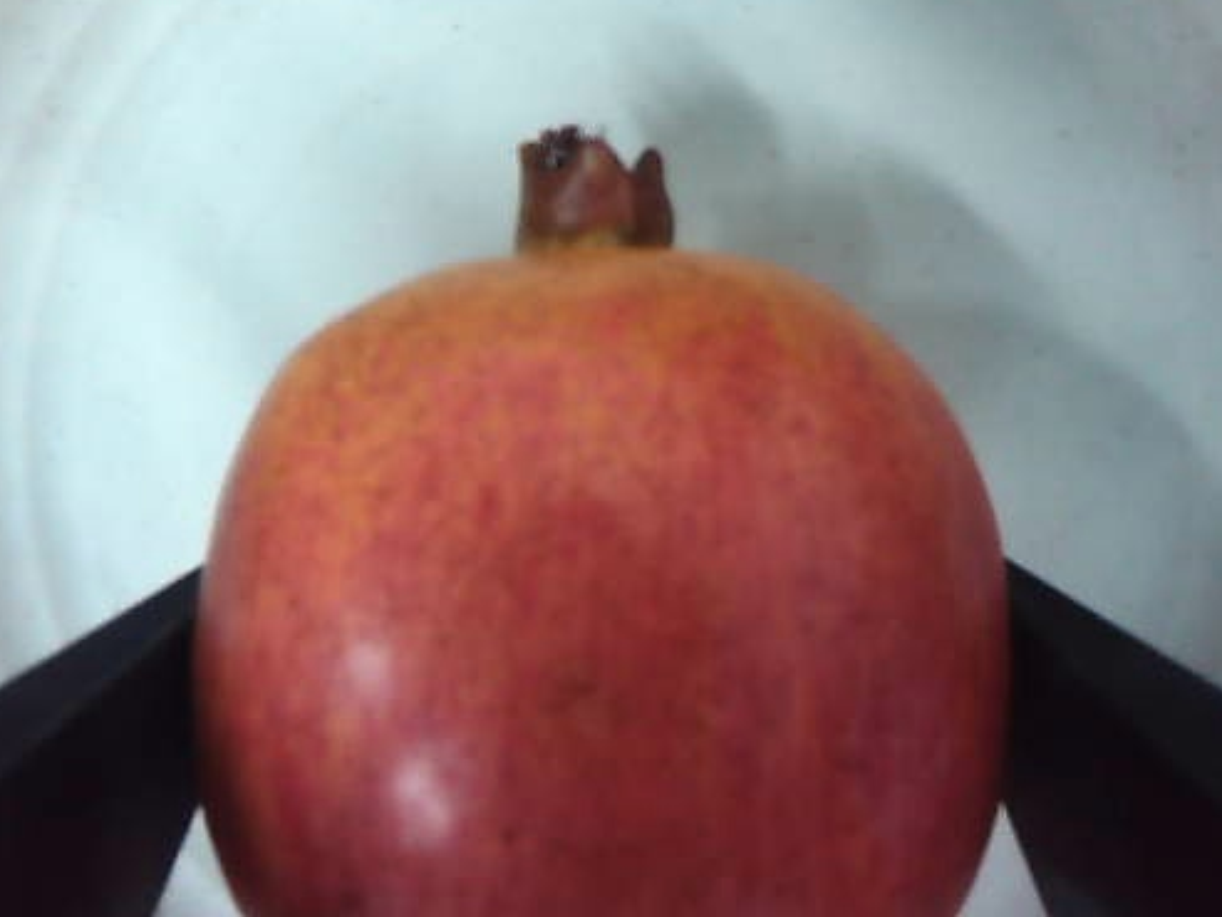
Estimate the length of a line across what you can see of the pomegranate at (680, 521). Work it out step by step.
Actual span ≈ 6.4 cm
Endpoints: (216, 521), (992, 521)
Apparent span = 992 − 216 = 776 px
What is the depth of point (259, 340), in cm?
15.6
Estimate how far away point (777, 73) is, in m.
0.142
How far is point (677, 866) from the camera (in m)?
0.073
